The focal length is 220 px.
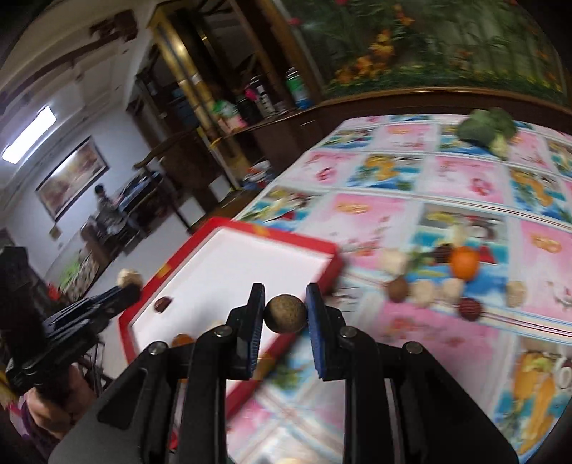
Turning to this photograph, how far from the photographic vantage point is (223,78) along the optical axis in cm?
174.3

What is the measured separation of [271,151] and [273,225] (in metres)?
1.502

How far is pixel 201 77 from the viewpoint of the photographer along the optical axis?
1.594 meters

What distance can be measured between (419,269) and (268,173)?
1.723 m

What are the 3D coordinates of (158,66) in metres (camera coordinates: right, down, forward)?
(-2.042, -2.774, 2.348)

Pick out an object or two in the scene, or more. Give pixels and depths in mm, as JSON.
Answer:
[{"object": "round brown fruit", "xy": [285, 313], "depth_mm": 107}, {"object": "patterned tablecloth", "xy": [464, 178], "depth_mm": 242}]

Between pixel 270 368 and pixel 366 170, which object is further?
pixel 366 170

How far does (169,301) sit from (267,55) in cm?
166.7

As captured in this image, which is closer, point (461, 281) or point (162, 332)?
point (461, 281)

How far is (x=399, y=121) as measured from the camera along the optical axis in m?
0.455

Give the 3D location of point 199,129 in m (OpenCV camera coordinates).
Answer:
(-0.784, -0.989, 1.770)

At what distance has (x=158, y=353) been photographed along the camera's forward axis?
0.203 ft

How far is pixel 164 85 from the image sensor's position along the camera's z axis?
3404 millimetres

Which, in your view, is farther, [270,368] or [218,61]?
[218,61]

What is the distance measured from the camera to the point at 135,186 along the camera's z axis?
327.3cm

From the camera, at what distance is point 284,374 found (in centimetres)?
17.0

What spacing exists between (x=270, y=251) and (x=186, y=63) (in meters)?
2.285

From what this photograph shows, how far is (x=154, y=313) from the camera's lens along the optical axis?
29.0cm
